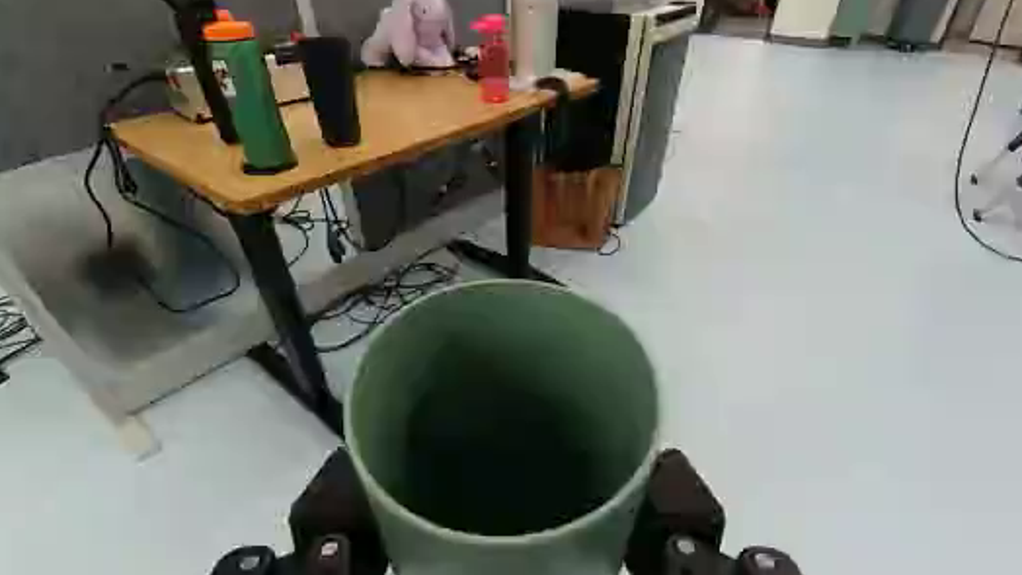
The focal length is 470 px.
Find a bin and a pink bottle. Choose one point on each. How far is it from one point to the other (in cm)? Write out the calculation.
Bin: pixel (923, 4), depth ≈ 572.2 cm
Pink bottle: pixel (492, 63), depth ≈ 106.1 cm
Difference across the image ≈ 634.6 cm
Depth difference = 572.2 - 106.1 = 466.1 cm
Distance = √(difference across the image² + depth difference²) = √(634.6² + 466.1²) = 787.4 cm
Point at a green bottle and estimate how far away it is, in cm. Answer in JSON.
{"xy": [248, 102], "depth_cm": 71.0}
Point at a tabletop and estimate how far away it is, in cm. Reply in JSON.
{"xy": [381, 135], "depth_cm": 92.9}
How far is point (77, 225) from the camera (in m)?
1.05
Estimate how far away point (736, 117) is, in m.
3.44
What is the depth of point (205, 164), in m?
0.78
